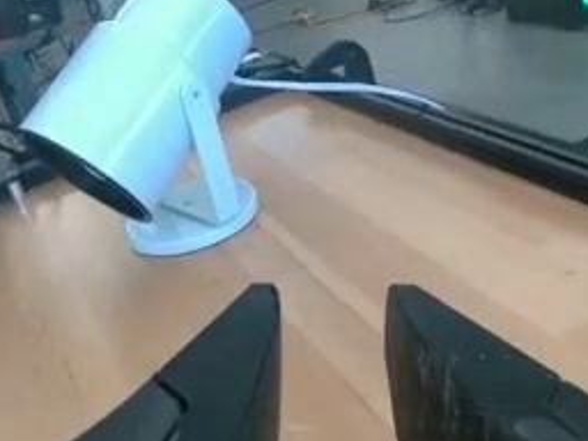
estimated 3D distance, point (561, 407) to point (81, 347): 417 mm
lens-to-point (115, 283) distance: 515 mm
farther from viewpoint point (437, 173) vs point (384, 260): Point (437, 173)
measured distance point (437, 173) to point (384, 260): 119 mm
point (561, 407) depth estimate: 71 mm
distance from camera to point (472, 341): 87 mm
